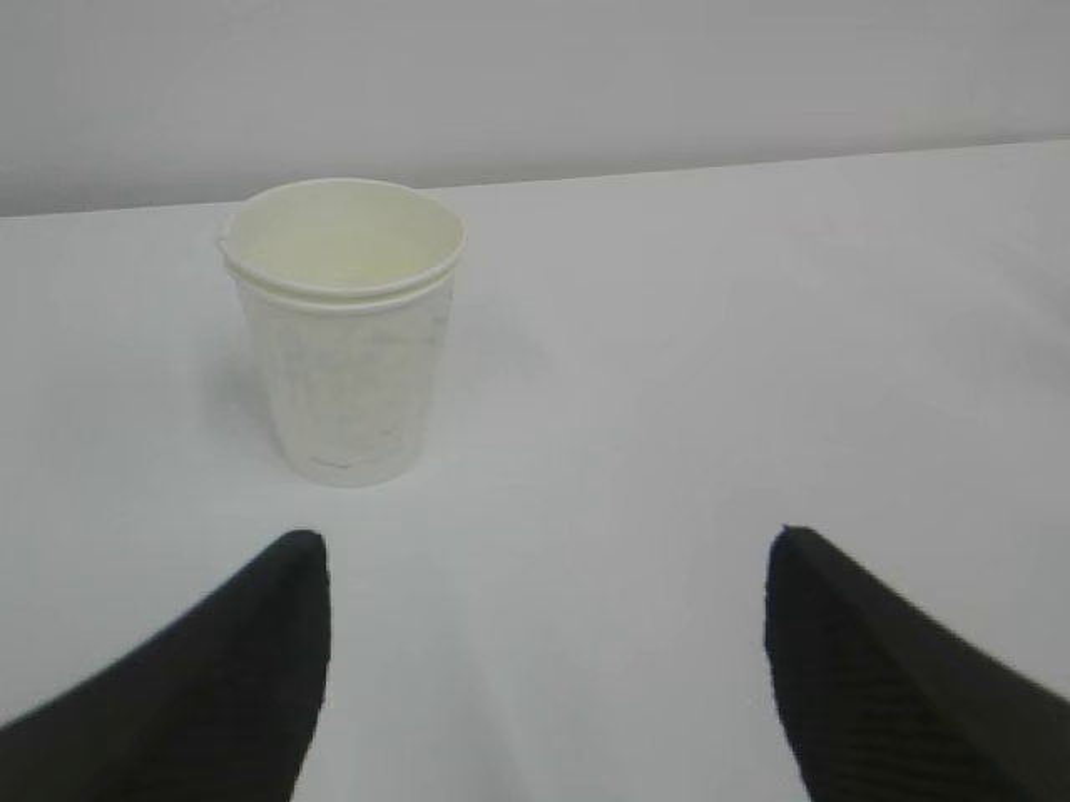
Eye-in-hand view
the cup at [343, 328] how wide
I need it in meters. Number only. 0.065
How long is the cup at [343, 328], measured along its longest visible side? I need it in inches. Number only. 4.0
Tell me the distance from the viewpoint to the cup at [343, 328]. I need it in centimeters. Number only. 23.4
